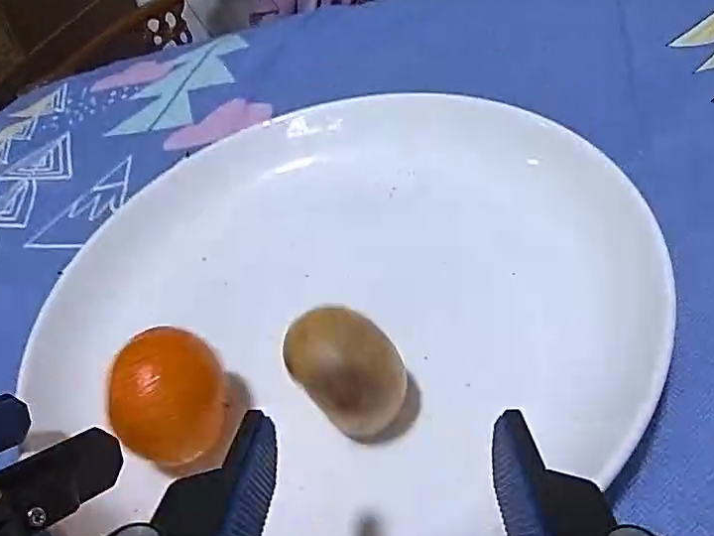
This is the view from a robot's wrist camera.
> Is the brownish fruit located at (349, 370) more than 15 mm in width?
Yes.
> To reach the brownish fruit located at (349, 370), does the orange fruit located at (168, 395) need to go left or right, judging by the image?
right
